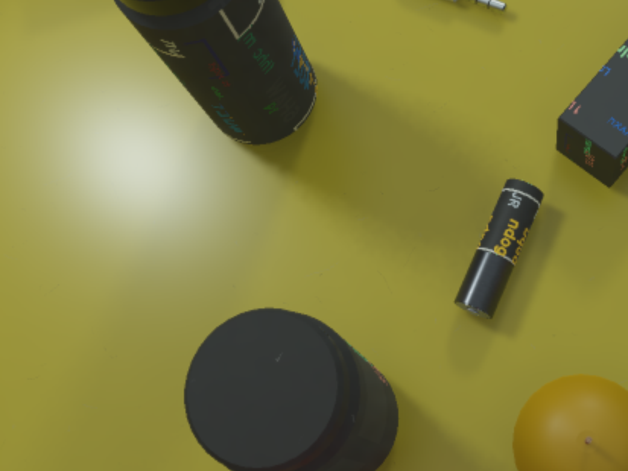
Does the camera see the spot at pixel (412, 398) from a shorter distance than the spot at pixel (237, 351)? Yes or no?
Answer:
no
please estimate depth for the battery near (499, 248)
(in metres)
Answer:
around 0.426 metres
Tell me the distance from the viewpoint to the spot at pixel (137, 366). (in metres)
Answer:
around 0.476 metres
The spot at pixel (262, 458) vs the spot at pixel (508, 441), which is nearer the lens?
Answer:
the spot at pixel (262, 458)
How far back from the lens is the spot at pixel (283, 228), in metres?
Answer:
around 0.480 metres
